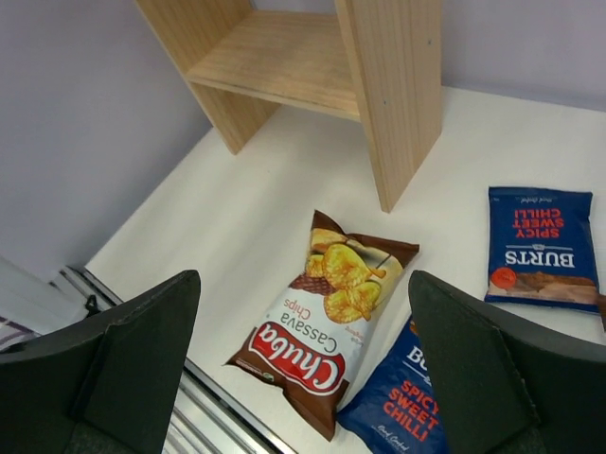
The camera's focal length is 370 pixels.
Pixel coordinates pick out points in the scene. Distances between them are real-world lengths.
The direct distance between the spot at (583, 59) and the spot at (506, 165) works out to 0.20 m.
Weighing the spot at (413, 327) against the spot at (215, 338) for camera distance, the nearer is the spot at (413, 327).
Measured from the camera, the spot at (55, 201) is 0.73 m away.
The spot at (72, 152) has a depth from the camera of 0.72 m.
From the viewpoint of this photo, the spot at (583, 59) is 0.58 m away.
From where the picture was taken, the spot at (506, 165) is about 0.61 m away.
